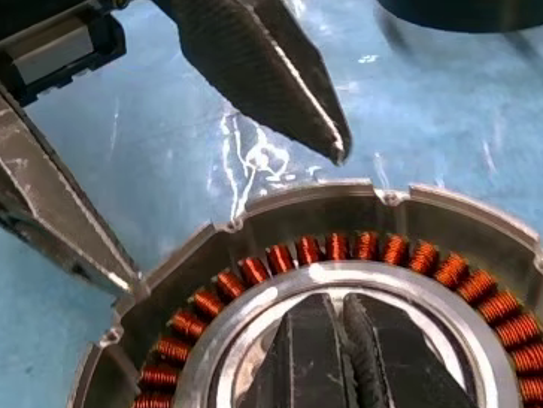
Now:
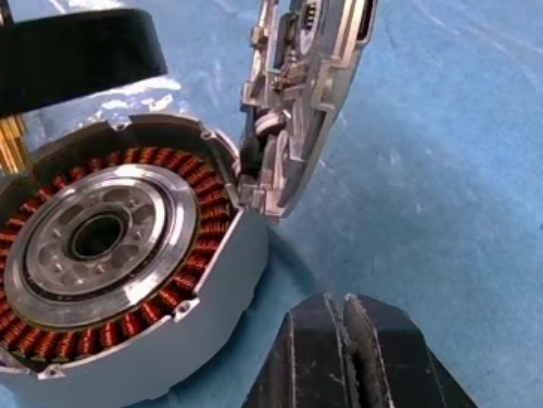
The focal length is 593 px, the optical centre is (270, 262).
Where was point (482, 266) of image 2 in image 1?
out of view
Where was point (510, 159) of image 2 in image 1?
out of view
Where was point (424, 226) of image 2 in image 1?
out of view
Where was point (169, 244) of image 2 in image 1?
out of view
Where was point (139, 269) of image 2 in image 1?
out of view
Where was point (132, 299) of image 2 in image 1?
out of view
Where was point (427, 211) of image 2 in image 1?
out of view
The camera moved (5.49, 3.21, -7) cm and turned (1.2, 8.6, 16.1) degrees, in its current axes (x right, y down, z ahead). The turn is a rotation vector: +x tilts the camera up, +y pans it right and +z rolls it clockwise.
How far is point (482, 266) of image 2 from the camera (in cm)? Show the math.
In image 1: out of view, so can't triangulate
Estimated depth ≈ 16.8 cm
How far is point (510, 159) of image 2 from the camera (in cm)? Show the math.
In image 1: out of view, so can't triangulate
Estimated depth ≈ 18.8 cm
